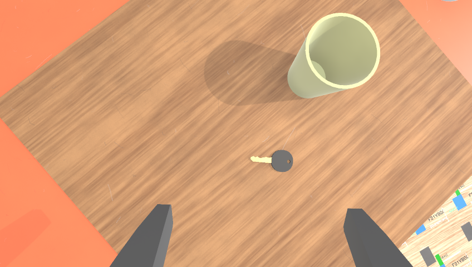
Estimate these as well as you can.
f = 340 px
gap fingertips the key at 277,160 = 225 millimetres
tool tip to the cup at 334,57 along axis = 238 millimetres
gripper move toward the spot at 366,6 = right 143 millimetres / up 41 millimetres / forward 317 millimetres
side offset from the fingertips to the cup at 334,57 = right 91 millimetres
